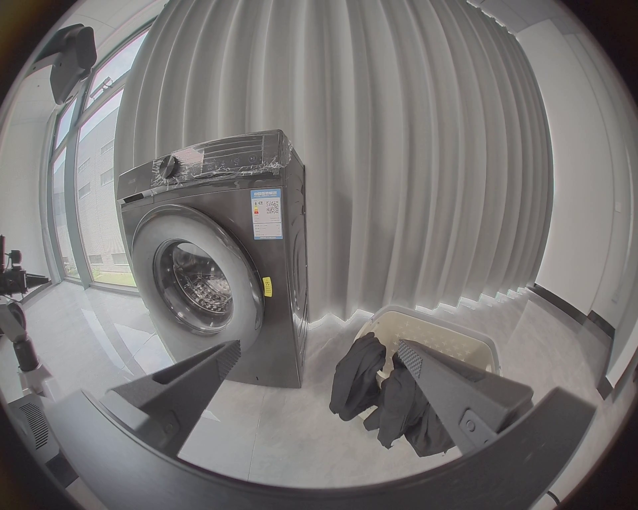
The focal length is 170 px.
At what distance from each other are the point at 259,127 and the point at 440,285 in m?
1.33

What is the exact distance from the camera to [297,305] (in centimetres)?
51.8

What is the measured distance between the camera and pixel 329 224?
2.815 ft

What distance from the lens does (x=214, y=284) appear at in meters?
0.51

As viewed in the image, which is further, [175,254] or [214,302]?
[214,302]

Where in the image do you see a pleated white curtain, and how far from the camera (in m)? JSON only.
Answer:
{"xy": [412, 165], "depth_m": 0.754}

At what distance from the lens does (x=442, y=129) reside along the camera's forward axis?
0.65 m

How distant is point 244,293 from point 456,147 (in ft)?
3.82

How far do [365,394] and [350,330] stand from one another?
58.5 cm

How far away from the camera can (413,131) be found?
69.1 cm

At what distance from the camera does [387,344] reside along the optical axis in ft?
1.90

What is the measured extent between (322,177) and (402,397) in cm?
82.4

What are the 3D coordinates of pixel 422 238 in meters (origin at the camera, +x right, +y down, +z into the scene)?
(0.549, -0.085, 0.831)

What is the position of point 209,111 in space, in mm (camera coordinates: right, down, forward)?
(-555, -727, 621)

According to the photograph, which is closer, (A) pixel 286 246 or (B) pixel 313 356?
(A) pixel 286 246

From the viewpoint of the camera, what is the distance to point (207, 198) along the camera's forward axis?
346 mm

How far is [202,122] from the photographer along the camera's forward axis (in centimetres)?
63.2

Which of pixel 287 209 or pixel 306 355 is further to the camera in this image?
pixel 306 355
